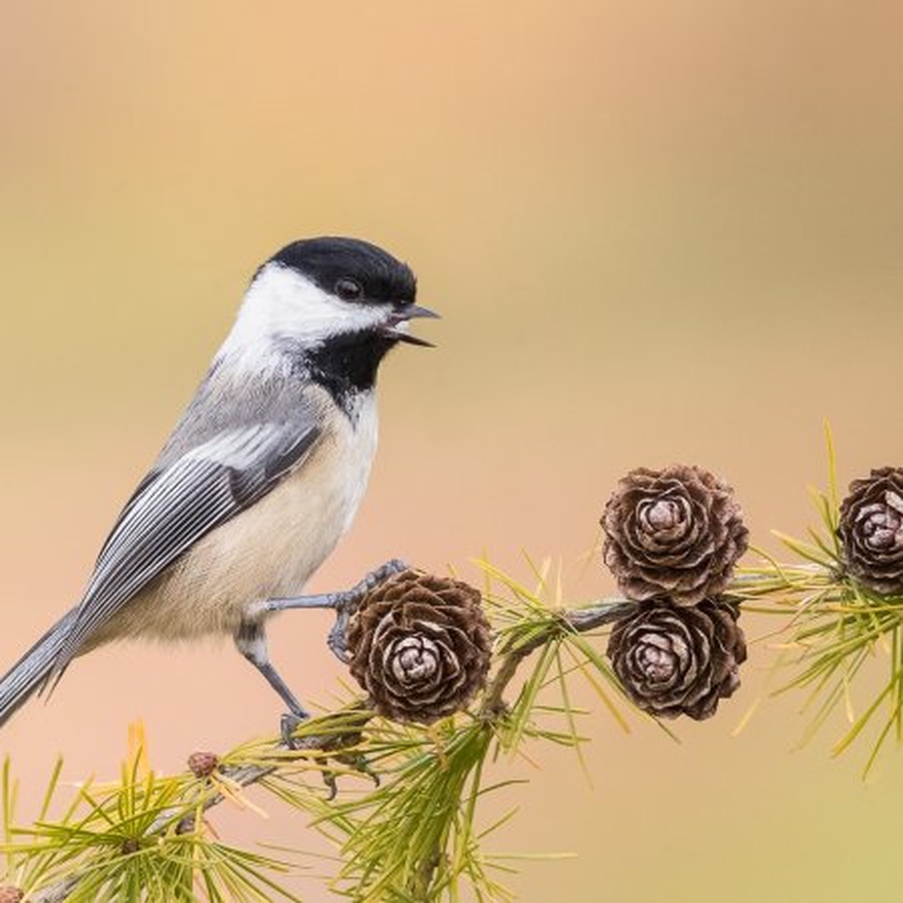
Q1. Estimate the brown pine cone at pixel (x=420, y=647)'s real width, not how big it looks in the image. Report lengths in millimetres.
A1. Approximately 23 millimeters.

Q2. depth from camera for the brown pine cone at pixel (x=420, y=647)
Report lengths in millimetres.
A2. Approximately 340 millimeters.

